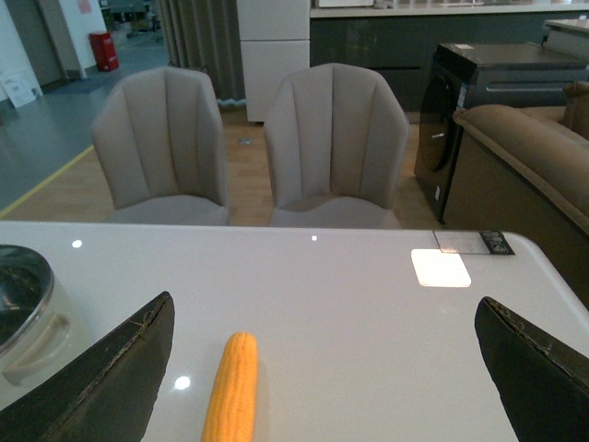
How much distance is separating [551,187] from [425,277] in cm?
73.2

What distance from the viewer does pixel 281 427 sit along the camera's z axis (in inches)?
15.67

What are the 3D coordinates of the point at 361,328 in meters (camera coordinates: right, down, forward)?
(0.098, 0.155, 0.530)

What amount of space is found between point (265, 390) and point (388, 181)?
0.911 metres

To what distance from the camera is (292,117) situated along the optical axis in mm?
1166

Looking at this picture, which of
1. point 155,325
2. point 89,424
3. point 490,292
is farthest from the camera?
point 490,292

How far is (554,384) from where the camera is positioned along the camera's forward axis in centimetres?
7.3

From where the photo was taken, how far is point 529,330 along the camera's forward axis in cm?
8.3

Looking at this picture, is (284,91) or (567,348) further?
(284,91)

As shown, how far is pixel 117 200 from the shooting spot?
131.4cm

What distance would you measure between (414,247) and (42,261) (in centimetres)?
58.8

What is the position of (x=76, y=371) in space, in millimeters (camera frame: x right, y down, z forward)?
(-42, 29, 69)

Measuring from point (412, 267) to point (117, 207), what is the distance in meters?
1.093

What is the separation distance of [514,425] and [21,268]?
54.2 centimetres

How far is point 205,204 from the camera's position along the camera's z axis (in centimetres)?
134.6

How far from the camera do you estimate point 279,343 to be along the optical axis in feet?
1.645

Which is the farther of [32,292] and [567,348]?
[32,292]

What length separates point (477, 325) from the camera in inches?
3.93

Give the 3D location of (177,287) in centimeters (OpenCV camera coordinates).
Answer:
(-19.6, 11.1, 61.2)

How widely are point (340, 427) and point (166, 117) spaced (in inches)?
43.41

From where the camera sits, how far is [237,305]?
56.9 cm

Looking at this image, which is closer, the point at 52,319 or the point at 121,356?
the point at 121,356

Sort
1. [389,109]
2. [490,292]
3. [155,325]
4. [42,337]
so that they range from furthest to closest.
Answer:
[389,109] → [490,292] → [42,337] → [155,325]
